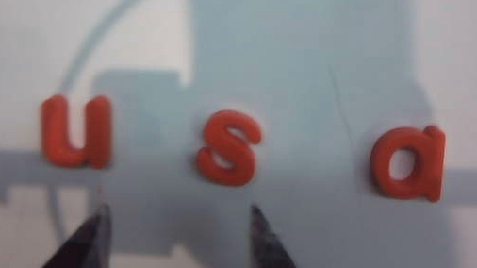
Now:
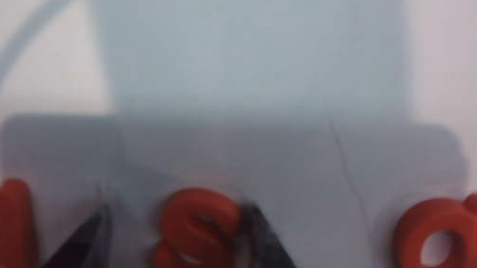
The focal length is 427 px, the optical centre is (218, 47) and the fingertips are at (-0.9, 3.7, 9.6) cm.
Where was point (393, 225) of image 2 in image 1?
[371, 145]
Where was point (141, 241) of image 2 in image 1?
[189, 147]
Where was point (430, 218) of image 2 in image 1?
[397, 138]
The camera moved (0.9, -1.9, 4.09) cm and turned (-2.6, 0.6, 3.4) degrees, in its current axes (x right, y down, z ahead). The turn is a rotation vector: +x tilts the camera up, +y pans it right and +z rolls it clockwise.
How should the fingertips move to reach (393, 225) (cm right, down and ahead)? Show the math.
Same point in image 1: (371, 145)
Lens distortion: small
Without the rotation = (371, 145) rotated by (2.6, -0.6, -3.4) degrees = (370, 116)
Parallax in y = 116 - 225 = -109 px
Pixels from centre = 116 - 47 = 69 px
Depth = (focal length · move down - pixels from centre · move ahead) / parallax = (427 · (-1.9) - 69 · 4.09) / (-109) = (-811.3 - 282.21) / (-109) = -1093.51 / (-109) = 10.0 cm
Right of the camera = (x - centre x) · depth / focal length = (393 - 218) · 10.0 / 427 = 4.1 cm
Down from the camera = (y - centre y) · depth / focal length = (225 - 47) · 10.0 / 427 = 4.2 cm
Offset = (right, down, depth) - fingertips = (4.1, 4.2, 10.0) - (-0.9, 3.7, 9.6) = (5.0, 0.5, 0.4) cm
Between the fingers? maybe
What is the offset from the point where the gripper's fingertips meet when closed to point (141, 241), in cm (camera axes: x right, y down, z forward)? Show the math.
Same point in image 1: (189, 147)
Lens distortion: small
Without the rotation = (189, 147) rotated by (2.6, -0.6, -3.4) degrees = (190, 128)
Parallax in y = 128 - 241 = -113 px
Pixels from centre = 128 - 47 = 81 px
Depth = (focal length · move down - pixels from centre · move ahead) / parallax = (427 · (-1.9) - 81 · 4.09) / (-113) = (-811.3 - 331.29) / (-113) = -1142.59 / (-113) = 10.1 cm
Right of the camera = (x - centre x) · depth / focal length = (141 - 218) · 10.1 / 427 = -1.8 cm
Down from the camera = (y - centre y) · depth / focal length = (241 - 47) · 10.1 / 427 = 4.6 cm
Offset = (right, down, depth) - fingertips = (-1.8, 4.6, 10.1) - (-0.9, 3.7, 9.6) = (-0.9, 0.9, 0.5) cm
Between the fingers? yes
